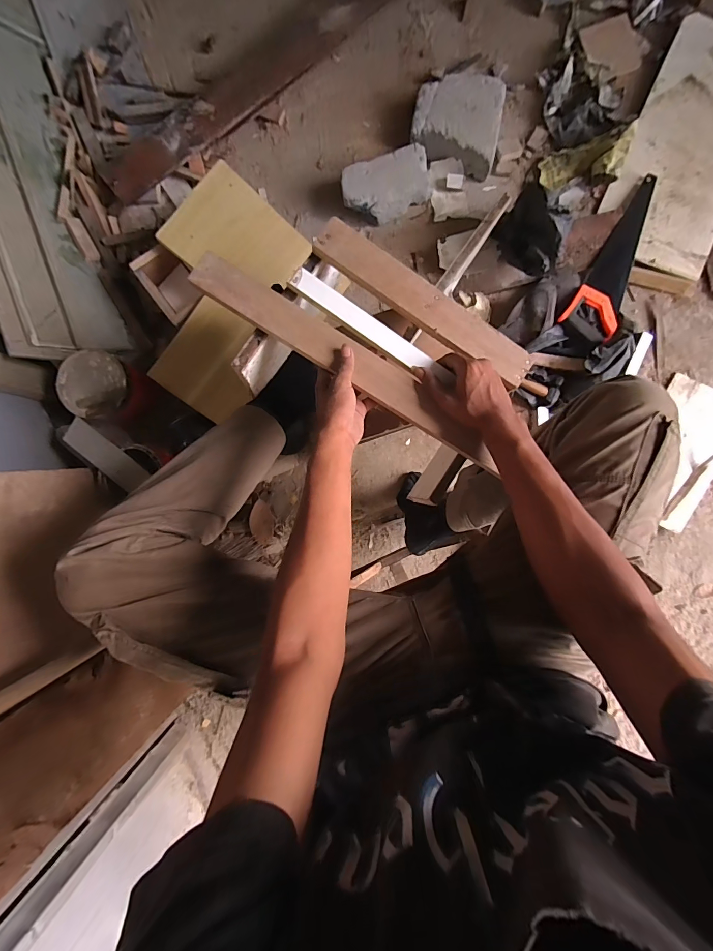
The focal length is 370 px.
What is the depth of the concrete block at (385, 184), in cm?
90.7
